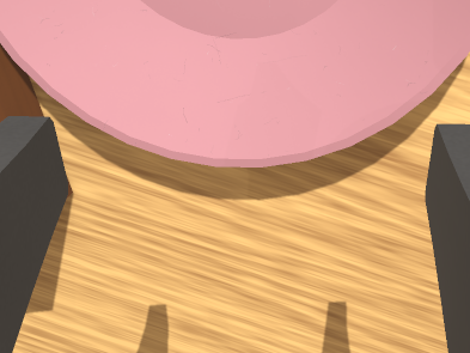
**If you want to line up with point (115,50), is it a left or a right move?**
Left.

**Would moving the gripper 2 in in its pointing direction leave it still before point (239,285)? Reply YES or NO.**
YES.

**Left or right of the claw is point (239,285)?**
Left.

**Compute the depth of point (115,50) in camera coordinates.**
Roughly 8.6 in.

